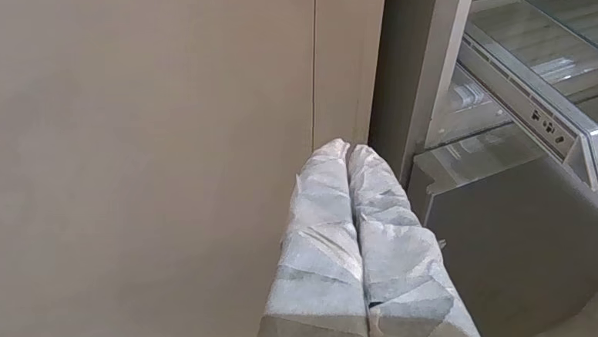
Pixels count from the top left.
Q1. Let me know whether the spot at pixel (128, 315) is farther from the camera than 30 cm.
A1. Yes

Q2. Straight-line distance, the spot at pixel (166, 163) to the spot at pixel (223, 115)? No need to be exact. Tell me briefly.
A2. Just about 7 cm.

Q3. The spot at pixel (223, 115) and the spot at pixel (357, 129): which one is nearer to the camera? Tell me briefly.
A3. The spot at pixel (223, 115).

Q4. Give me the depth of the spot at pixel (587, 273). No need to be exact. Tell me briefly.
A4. It's 100 cm away.

